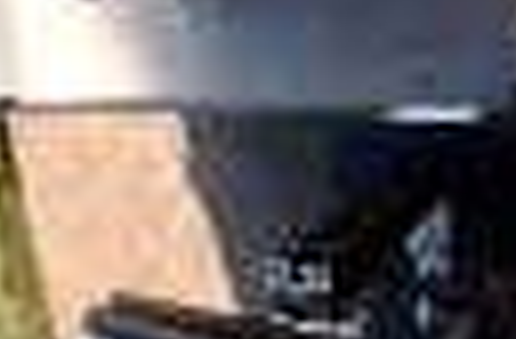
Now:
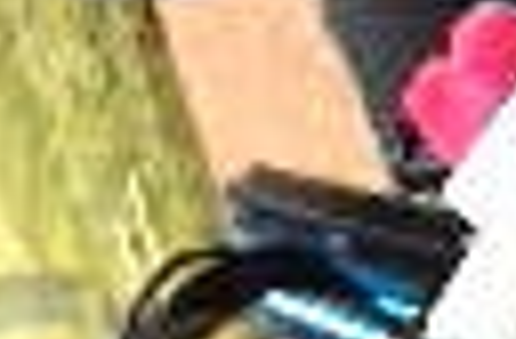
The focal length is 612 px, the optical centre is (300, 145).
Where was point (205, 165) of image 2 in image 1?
[49, 317]
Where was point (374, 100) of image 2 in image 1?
[234, 256]
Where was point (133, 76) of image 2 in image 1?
out of view
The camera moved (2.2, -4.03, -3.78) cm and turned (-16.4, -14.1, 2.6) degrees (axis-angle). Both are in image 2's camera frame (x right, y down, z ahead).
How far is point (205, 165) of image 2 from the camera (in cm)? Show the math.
In image 1: (49, 317)
Lens distortion: too large to triangulate
Depth by eye ≈ 194.7 cm
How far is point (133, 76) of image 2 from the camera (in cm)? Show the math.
In image 1: out of view, so can't triangulate
Depth by eye ≈ 190.1 cm
